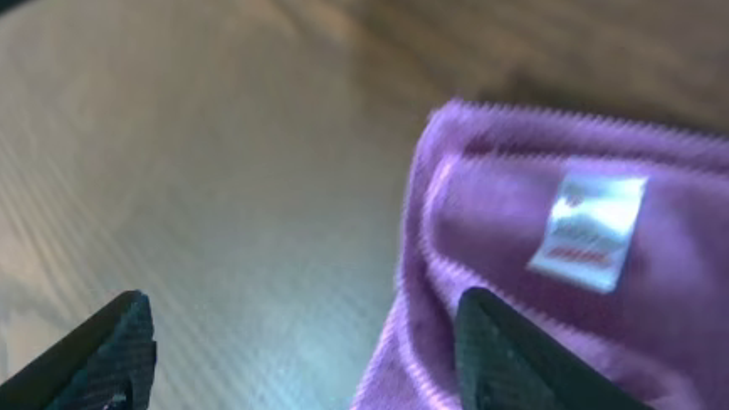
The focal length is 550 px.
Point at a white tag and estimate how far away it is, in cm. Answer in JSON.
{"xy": [580, 254], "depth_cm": 15.4}
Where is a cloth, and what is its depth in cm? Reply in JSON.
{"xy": [711, 335], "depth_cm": 15.1}
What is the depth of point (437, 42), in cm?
21.5
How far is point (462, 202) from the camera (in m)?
0.168
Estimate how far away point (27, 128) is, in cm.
34.0
